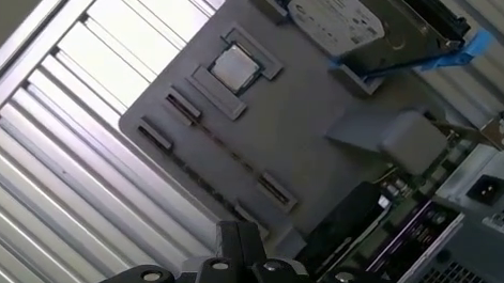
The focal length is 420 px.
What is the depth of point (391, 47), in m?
0.272
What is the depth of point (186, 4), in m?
0.376
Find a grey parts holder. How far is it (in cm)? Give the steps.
Position in the image: (235, 116)
Opposite edges: (202, 200), (327, 58)
Apparent span = √((327 − 202)² + (200 − 58)²) = 189 px
Physical span ≈ 16.6 cm
Depth = focal length × physical span / apparent span = 420 × 16.6 / 189 = 36.9 cm
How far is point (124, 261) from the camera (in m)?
0.379
